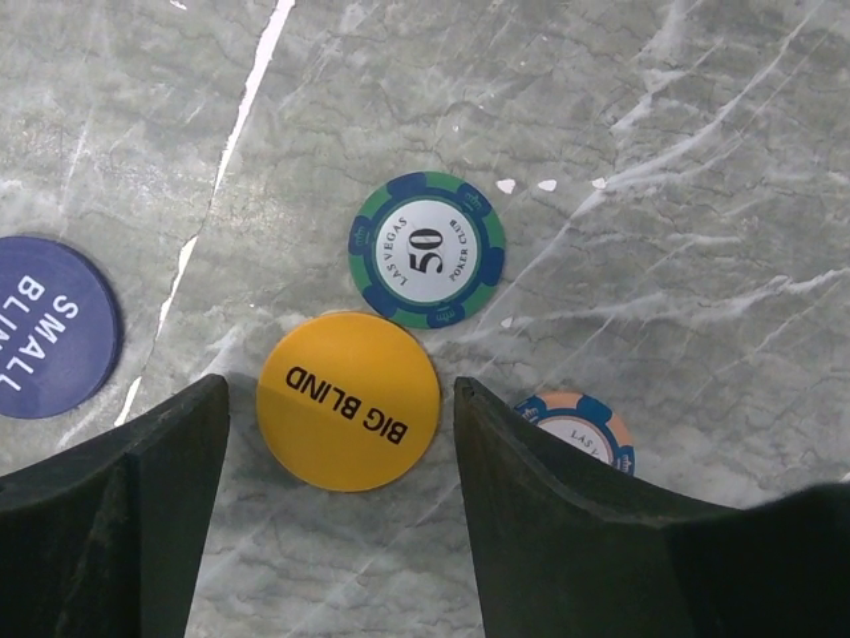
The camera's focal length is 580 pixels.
What width must the gripper clear to close on the yellow BIG BLIND button? That'd be about 4.8 cm.
